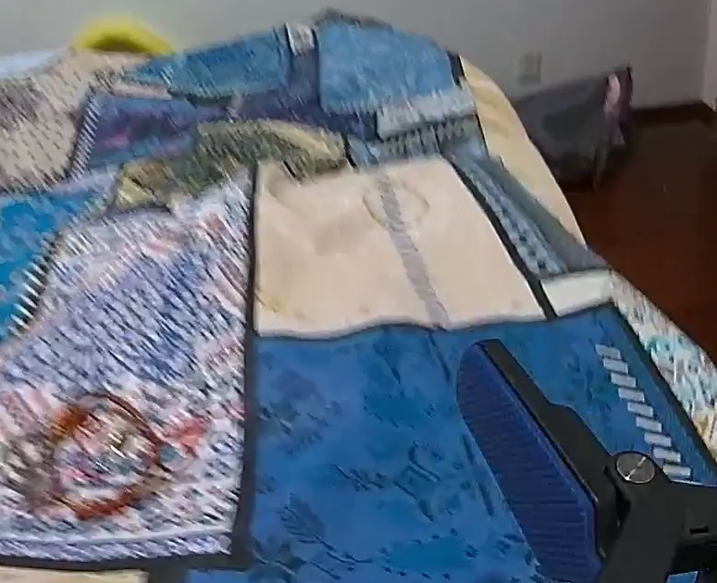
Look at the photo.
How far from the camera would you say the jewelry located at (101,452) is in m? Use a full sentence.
The picture puts the jewelry located at (101,452) at a depth of 0.228m.
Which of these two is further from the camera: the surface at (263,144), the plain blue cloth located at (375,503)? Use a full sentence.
Measured from the camera, the farther of the surface at (263,144) and the plain blue cloth located at (375,503) is the surface at (263,144).
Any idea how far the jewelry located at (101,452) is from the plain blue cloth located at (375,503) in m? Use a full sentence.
A straight line from the jewelry located at (101,452) to the plain blue cloth located at (375,503) would be 0.120m long.
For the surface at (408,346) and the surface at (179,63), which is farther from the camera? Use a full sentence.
Of the surface at (408,346) and the surface at (179,63), the one with the larger depth is the surface at (179,63).
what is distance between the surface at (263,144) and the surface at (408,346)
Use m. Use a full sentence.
The actual distance between the surface at (263,144) and the surface at (408,346) is close to 0.364m.
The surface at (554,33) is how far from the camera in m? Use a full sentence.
The distance from the camera to the surface at (554,33) is 1.637m.
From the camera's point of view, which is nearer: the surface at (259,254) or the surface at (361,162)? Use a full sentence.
Looking at the surface at (259,254) and the surface at (361,162), the camera sits closer to the surface at (259,254).
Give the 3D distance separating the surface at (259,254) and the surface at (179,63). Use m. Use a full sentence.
From the surface at (259,254) to the surface at (179,63) it is 0.616m.
